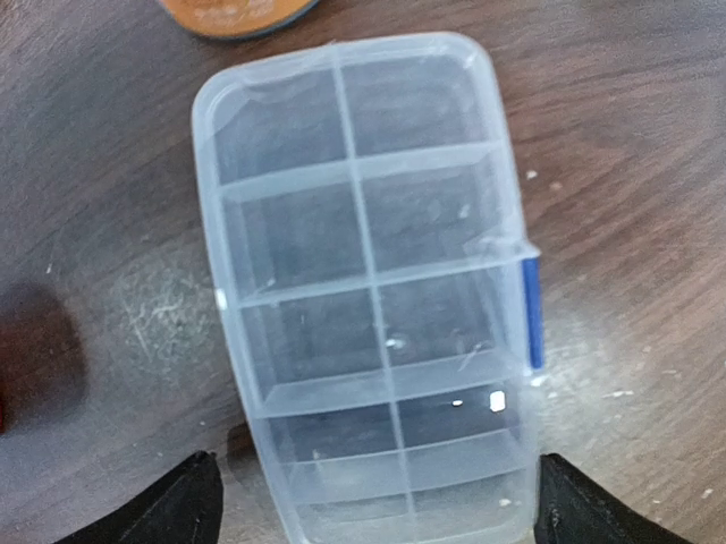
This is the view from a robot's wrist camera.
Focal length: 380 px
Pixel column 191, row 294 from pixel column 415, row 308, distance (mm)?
I get 60 mm.
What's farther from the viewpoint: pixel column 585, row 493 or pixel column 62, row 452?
Pixel column 62, row 452, by depth.
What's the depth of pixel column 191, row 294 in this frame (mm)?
It's 96 mm away.
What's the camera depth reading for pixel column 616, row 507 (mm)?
Somewhere near 60 mm.
